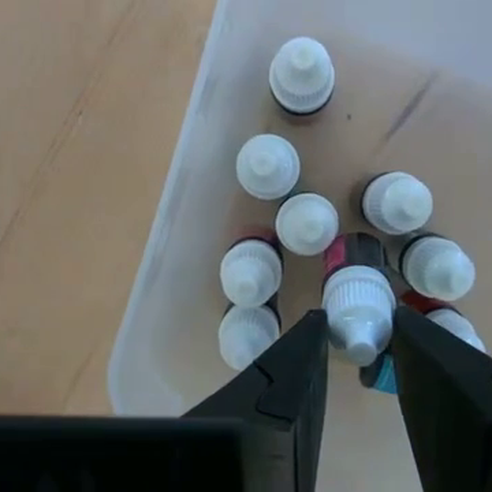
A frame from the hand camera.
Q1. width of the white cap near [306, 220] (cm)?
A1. 1.7

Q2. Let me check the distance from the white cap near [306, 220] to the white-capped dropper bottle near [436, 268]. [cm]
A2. 4.0

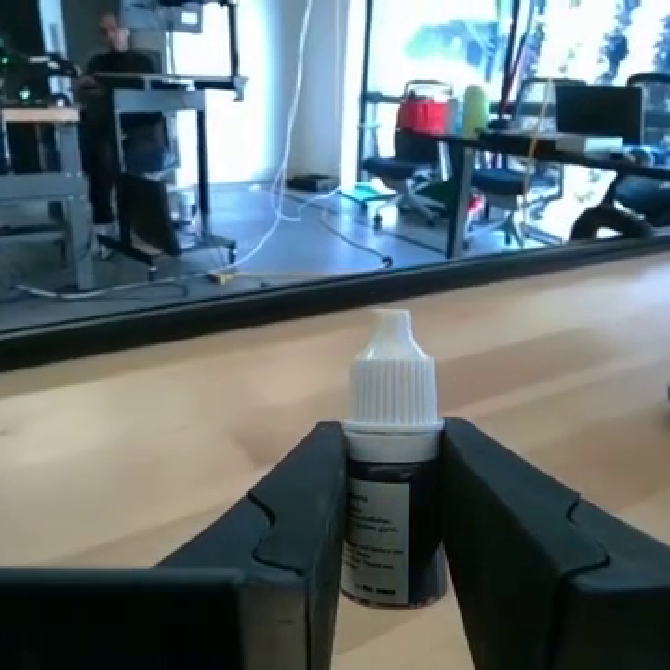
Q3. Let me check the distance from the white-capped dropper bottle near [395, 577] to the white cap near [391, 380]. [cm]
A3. 3.1

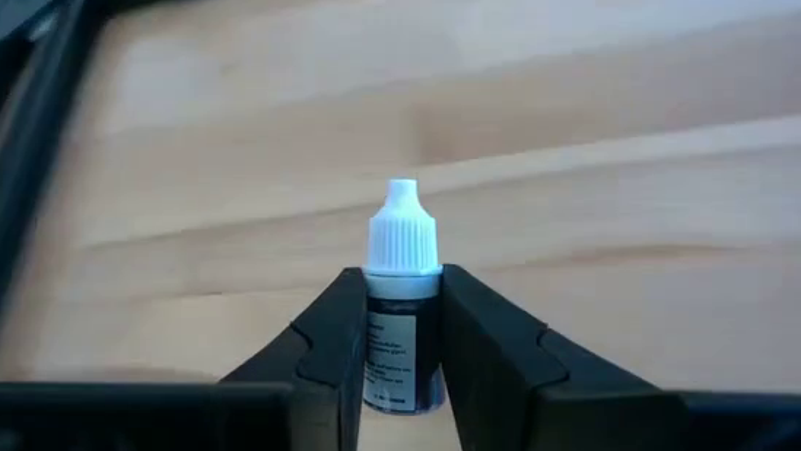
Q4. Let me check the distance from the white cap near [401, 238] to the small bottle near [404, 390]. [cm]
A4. 3.0

